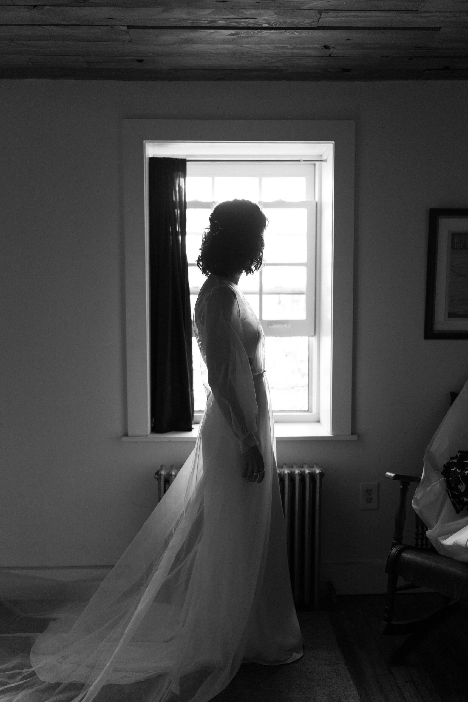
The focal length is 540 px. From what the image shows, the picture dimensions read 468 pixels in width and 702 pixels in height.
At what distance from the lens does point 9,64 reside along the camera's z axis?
2.41m

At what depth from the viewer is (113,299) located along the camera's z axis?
2660 millimetres

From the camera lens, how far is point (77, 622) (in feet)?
6.75

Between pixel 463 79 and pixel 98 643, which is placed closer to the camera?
pixel 98 643

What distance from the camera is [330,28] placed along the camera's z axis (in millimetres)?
2090

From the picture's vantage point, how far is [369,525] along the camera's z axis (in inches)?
109

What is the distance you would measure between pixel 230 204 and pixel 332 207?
0.74 metres

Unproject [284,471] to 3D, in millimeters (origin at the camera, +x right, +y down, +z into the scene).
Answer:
(239, 570, 2574)

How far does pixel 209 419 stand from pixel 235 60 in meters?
1.55

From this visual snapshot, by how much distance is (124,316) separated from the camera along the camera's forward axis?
267cm

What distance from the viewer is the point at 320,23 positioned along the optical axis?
2047 millimetres

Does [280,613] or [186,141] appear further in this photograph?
[186,141]

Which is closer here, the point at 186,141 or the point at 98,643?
the point at 98,643

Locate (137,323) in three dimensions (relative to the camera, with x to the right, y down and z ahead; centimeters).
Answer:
(-47, -13, 265)

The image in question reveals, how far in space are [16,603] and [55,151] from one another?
2108 mm

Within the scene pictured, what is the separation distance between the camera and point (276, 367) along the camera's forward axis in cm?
300

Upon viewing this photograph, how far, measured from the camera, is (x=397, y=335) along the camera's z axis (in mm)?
2713

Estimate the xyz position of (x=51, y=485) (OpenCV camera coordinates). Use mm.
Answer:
(-908, 670, 2715)

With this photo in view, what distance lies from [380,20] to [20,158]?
1.69m

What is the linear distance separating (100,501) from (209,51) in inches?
83.7

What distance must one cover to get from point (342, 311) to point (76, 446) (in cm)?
148
